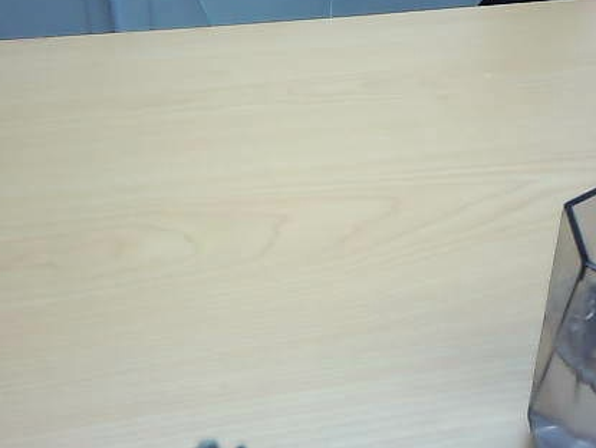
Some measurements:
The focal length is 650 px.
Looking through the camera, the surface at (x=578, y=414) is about 213 mm away.
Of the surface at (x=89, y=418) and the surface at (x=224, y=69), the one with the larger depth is the surface at (x=224, y=69).
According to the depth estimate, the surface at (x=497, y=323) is 317 mm from the camera.
